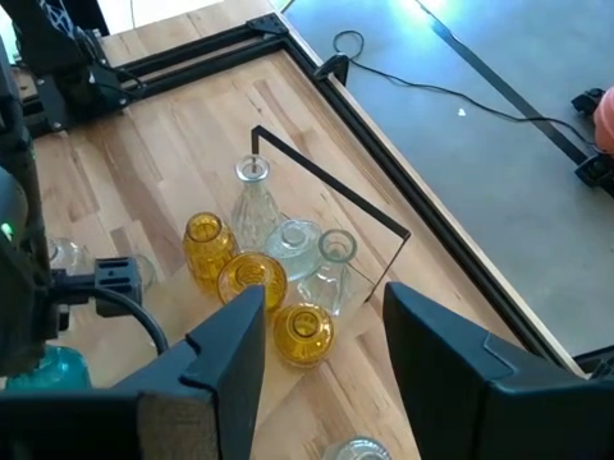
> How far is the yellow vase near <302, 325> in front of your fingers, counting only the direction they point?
around 241 millimeters
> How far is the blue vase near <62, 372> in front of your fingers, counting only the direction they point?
around 190 millimeters
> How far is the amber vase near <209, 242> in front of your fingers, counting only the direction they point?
around 296 millimeters
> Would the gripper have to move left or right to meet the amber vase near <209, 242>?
left
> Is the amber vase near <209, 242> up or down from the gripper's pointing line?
down
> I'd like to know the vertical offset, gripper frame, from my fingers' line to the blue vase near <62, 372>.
down by 182 millimeters
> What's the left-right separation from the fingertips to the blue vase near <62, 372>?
left by 203 millimeters
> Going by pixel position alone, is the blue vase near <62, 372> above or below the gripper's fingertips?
below
